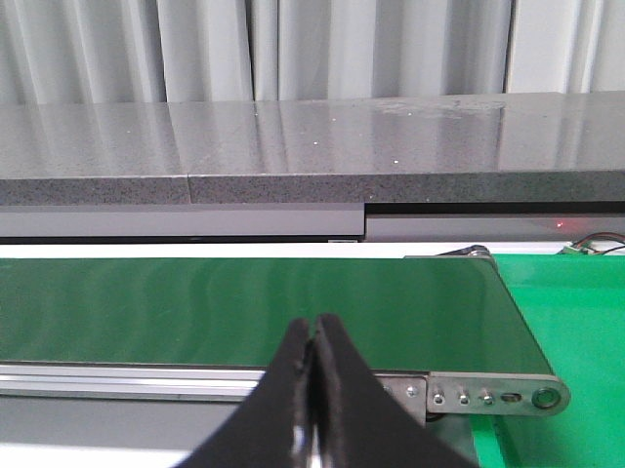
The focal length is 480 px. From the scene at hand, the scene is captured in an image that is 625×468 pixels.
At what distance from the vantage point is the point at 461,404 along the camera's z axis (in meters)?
0.290

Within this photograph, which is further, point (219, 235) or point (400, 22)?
point (400, 22)

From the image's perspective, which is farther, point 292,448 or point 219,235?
point 219,235

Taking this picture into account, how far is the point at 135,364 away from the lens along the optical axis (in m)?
0.313

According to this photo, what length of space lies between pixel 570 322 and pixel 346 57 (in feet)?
2.789

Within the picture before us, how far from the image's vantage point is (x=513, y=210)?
600mm

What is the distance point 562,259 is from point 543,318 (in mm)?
76

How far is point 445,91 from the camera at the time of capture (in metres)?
1.139

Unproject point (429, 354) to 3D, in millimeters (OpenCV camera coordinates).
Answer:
(76, 84, 308)

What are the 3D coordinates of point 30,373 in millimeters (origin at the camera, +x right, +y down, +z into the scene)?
(-183, 99, 318)

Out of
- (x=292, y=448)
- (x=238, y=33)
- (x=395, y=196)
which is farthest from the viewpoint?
(x=238, y=33)

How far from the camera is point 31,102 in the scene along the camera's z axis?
121.2 cm

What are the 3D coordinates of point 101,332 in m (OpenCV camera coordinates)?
(-0.149, 0.079, 0.346)

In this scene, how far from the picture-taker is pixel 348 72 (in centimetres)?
113.9

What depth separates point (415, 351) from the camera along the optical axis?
0.311m

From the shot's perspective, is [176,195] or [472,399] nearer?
[472,399]

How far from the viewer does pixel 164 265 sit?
436 millimetres

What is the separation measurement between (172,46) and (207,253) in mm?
723

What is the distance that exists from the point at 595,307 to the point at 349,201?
11.06 inches

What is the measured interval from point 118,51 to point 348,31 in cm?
55.1

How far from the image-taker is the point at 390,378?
29.5 cm

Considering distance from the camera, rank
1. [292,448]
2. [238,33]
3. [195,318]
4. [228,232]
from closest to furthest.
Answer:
1. [292,448]
2. [195,318]
3. [228,232]
4. [238,33]

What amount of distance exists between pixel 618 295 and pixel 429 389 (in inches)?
11.82
